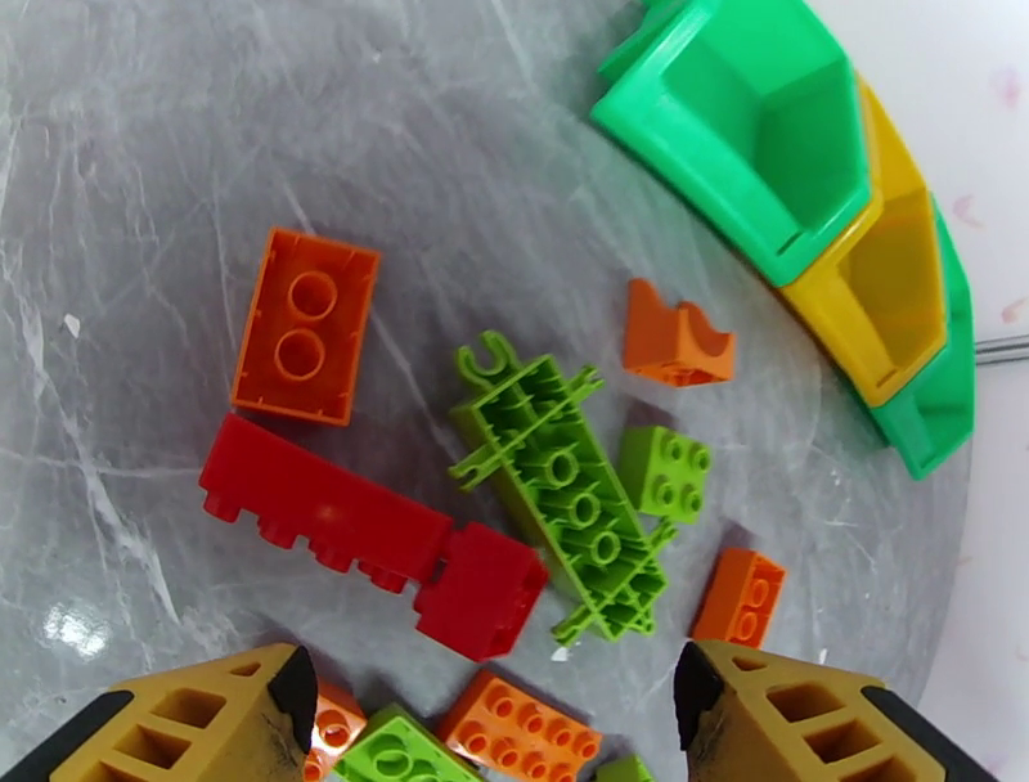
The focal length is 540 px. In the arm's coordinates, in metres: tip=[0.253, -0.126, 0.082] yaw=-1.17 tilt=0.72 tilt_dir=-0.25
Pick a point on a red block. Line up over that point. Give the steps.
Red block: pixel (482, 592)
Spot straight below the gripper: (428, 612)
Error right in the picture ≈ 0.013 m
Error up in the picture ≈ 0.005 m
Picture right, in the arm's axes = (cos(yaw), sin(yaw)) = (cos(-1.17), sin(-1.17)) = (0.390, -0.921)
Picture up, in the arm's axes = (-sin(yaw), cos(yaw)) = (0.921, 0.390)
Move = error right * picture right + error up * picture up = 0.013 * (0.390, -0.921) + 0.005 * (0.921, 0.390) = (0.010, -0.010) m
Target = tip + move = (0.253, -0.126) + (0.010, -0.010) = (0.263, -0.136) m
Distance to move = sqrt(0.010^2 + (-0.010)^2) = 0.014 m
Lined up already (within 0.02 m)? 0.014 < 0.02, so yes
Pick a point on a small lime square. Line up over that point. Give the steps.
Small lime square: pixel (665, 472)
Spot straight below the gripper: (428, 612)
Error right in the picture ≈ 0.097 m
Error up in the picture ≈ 0.033 m
Picture right, in the arm's axes = (cos(yaw), sin(yaw)) = (cos(-1.17), sin(-1.17)) = (0.390, -0.921)
Picture up, in the arm's axes = (-sin(yaw), cos(yaw)) = (0.921, 0.390)
Move = error right * picture right + error up * picture up = 0.097 * (0.390, -0.921) + 0.033 * (0.921, 0.390) = (0.068, -0.076) m
Target = tip + move = (0.253, -0.126) + (0.068, -0.076) = (0.321, -0.202) m
Distance to move = sqrt(0.068^2 + (-0.076)^2) = 0.102 m
Lined up already (within 0.02 m)? 0.102 >= 0.02, so no
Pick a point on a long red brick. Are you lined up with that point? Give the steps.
Long red brick: pixel (322, 495)
Spot straight below the gripper: (428, 612)
Error right in the picture ≈ -0.025 m
Error up in the picture ≈ 0.030 m
Picture right, in the arm's axes = (cos(yaw), sin(yaw)) = (cos(-1.17), sin(-1.17)) = (0.390, -0.921)
Picture up, in the arm's axes = (-sin(yaw), cos(yaw)) = (0.921, 0.390)
Move = error right * picture right + error up * picture up = -0.025 * (0.390, -0.921) + 0.030 * (0.921, 0.390) = (0.018, 0.035) m
Target = tip + move = (0.253, -0.126) + (0.018, 0.035) = (0.271, -0.091) m
Distance to move = sqrt(0.018^2 + 0.035^2) = 0.039 m
Lined up (within 0.02 m)? 0.039 >= 0.02, so no
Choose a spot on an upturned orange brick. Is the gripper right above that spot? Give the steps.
Upturned orange brick: pixel (306, 326)
Spot straight below the gripper: (428, 612)
Error right in the picture ≈ -0.028 m
Error up in the picture ≈ 0.073 m
Picture right, in the arm's axes = (cos(yaw), sin(yaw)) = (cos(-1.17), sin(-1.17)) = (0.390, -0.921)
Picture up, in the arm's axes = (-sin(yaw), cos(yaw)) = (0.921, 0.390)
Move = error right * picture right + error up * picture up = -0.028 * (0.390, -0.921) + 0.073 * (0.921, 0.390) = (0.056, 0.054) m
Target = tip + move = (0.253, -0.126) + (0.056, 0.054) = (0.309, -0.072) m
Distance to move = sqrt(0.056^2 + 0.054^2) = 0.078 m
Lined up (within 0.02 m)? 0.078 >= 0.02, so no
